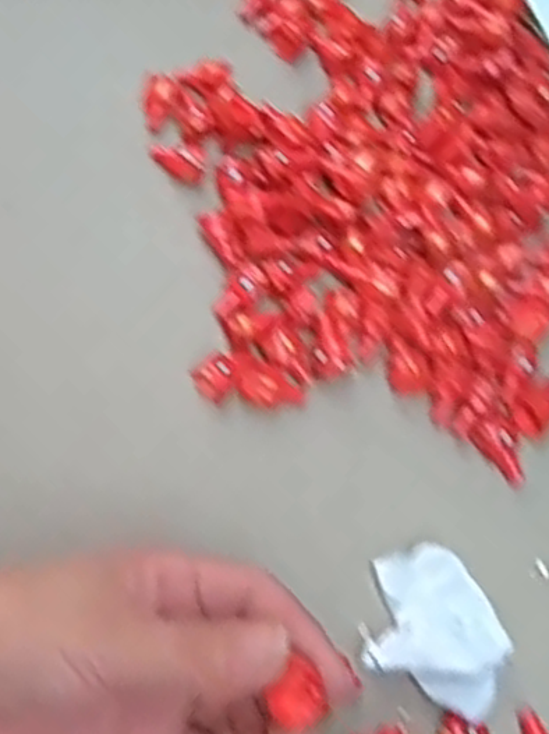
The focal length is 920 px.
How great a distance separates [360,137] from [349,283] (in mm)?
75

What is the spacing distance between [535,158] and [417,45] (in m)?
0.08

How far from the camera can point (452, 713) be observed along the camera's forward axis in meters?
0.35

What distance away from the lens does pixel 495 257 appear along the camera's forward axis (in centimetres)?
40.6

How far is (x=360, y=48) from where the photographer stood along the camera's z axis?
43.2cm

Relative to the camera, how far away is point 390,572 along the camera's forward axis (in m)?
0.36

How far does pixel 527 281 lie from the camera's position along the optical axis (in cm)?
40.7

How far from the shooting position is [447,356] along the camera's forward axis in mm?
385

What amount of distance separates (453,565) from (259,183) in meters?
0.17

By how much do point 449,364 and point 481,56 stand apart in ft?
0.51

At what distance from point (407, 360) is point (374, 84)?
0.449ft

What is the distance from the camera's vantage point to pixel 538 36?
1.445 ft

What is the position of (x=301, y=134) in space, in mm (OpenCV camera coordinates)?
(13, -105, 404)

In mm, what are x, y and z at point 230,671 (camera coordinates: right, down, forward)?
(-13, 84, 279)

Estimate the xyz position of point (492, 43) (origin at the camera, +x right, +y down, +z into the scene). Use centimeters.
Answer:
(10.5, -15.4, 42.7)

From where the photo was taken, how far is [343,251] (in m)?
0.39

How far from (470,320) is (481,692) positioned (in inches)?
5.44

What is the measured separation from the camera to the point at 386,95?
0.42 metres
